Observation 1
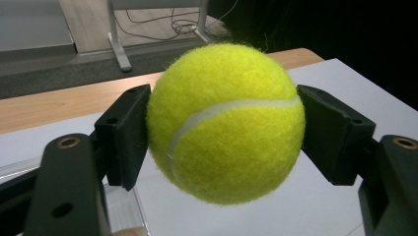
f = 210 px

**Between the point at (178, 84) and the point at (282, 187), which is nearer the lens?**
Should be the point at (178, 84).

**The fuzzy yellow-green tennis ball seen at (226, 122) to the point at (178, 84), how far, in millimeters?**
Roughly 25 millimetres in a straight line.

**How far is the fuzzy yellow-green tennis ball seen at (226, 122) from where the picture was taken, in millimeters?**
76 millimetres or so.

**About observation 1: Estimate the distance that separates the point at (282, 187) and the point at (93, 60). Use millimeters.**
Roughly 1669 millimetres.

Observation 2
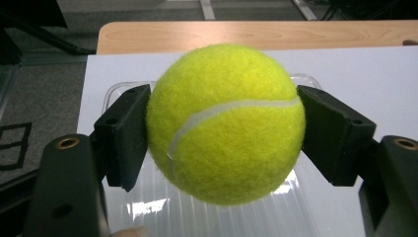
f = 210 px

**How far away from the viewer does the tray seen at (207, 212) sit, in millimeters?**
About 176 millimetres from the camera.

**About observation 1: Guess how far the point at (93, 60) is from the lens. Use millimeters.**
The camera is 1559 millimetres from the point at (93, 60).

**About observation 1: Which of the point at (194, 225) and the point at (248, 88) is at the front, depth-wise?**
Closer: the point at (248, 88)

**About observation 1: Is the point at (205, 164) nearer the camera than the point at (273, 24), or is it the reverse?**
That's the point at (205, 164).

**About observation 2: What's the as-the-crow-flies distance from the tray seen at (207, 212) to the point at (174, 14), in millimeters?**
That's roughly 1574 millimetres.

